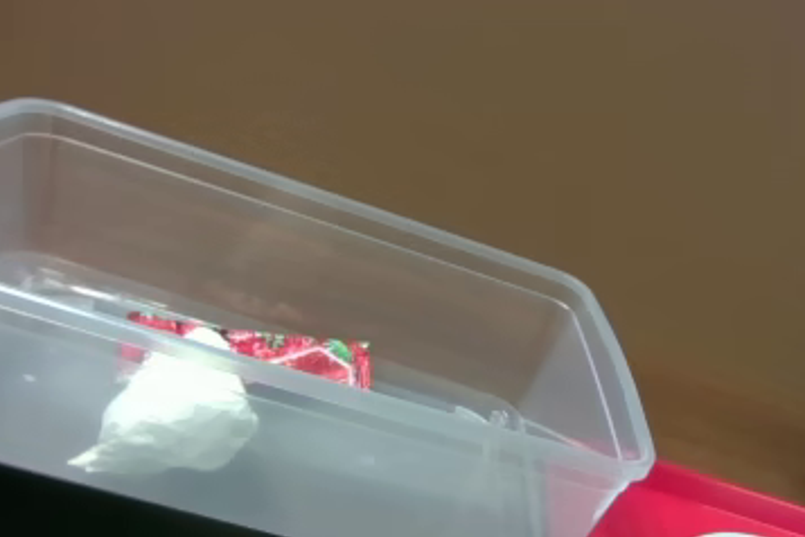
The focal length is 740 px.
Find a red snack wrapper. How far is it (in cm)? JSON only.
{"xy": [334, 359], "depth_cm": 41.9}
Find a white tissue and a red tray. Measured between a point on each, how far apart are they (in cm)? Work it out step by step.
White tissue: at (179, 420), depth ~ 25.7 cm
Red tray: at (679, 506), depth ~ 45.7 cm
Gap across the image ~ 23.8 cm
Depth gap = 45.7 - 25.7 = 20.0 cm
Distance = sqrt(gap across the image**2 + depth gap**2) = sqrt(23.8**2 + 20.0**2) = 31.1 cm
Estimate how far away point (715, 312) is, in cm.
64.0
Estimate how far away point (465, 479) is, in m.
0.274
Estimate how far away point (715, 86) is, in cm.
54.4
